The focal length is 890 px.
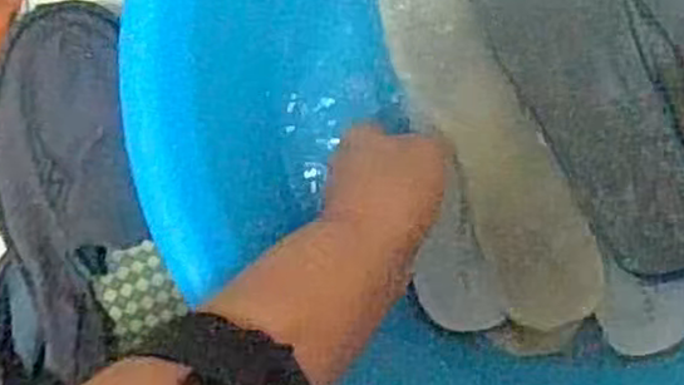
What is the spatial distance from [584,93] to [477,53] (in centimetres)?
6.7

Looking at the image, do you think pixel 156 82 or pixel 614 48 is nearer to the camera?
pixel 156 82

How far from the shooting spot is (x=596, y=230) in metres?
0.501

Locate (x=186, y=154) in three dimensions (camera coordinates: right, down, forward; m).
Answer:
(-0.071, -0.018, 0.437)

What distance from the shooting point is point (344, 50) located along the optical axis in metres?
0.498

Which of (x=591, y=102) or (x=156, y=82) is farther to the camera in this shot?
(x=591, y=102)

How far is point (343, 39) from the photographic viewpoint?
496 mm

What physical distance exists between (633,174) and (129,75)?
276 mm

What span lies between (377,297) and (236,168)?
0.116m

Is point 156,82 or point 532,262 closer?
point 156,82

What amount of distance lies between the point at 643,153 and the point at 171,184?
259 mm

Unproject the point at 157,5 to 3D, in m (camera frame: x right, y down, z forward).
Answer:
(-0.084, -0.087, 0.427)

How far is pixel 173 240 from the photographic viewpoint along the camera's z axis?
16.42 inches

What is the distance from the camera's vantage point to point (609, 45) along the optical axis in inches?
19.66

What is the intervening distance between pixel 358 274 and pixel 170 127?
0.125 m

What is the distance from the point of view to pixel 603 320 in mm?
494

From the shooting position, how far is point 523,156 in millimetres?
512

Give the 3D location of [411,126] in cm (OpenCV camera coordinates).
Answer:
(4.0, -3.8, 51.2)

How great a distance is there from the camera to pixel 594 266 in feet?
1.640

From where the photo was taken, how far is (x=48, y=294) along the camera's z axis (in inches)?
20.64
